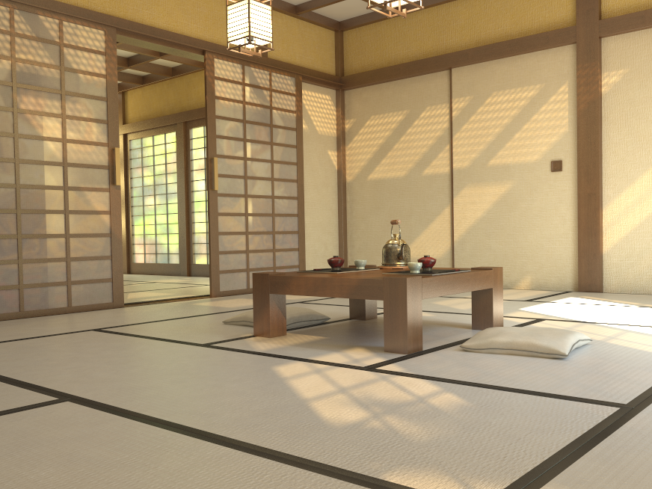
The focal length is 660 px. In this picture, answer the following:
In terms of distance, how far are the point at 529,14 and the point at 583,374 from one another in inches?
184

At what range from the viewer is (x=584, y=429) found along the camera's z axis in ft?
6.03

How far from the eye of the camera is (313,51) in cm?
739

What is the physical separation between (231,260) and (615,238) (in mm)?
3455

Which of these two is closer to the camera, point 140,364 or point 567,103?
point 140,364

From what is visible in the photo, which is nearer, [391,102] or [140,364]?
[140,364]

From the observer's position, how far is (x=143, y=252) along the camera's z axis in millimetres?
10314

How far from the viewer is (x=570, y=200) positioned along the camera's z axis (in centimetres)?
610

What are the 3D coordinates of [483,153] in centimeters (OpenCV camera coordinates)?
(156, -90, 663)

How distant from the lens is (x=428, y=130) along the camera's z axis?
7.05 meters

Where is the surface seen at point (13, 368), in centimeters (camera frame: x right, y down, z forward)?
(-135, 54, 281)

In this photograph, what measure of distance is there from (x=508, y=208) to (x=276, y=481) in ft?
17.8

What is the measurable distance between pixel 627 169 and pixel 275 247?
332 cm

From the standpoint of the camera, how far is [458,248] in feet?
22.4

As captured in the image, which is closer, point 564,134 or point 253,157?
point 564,134

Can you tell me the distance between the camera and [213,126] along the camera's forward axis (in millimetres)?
6115

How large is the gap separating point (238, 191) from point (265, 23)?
2.18 meters

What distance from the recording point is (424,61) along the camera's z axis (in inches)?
273

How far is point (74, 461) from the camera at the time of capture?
162 centimetres

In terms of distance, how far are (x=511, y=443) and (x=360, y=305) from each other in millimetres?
2550

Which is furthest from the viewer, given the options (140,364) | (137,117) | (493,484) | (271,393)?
(137,117)

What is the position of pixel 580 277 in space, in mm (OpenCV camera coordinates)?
(2266, 291, 5973)

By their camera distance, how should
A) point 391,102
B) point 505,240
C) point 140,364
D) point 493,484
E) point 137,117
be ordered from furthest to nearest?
1. point 137,117
2. point 391,102
3. point 505,240
4. point 140,364
5. point 493,484
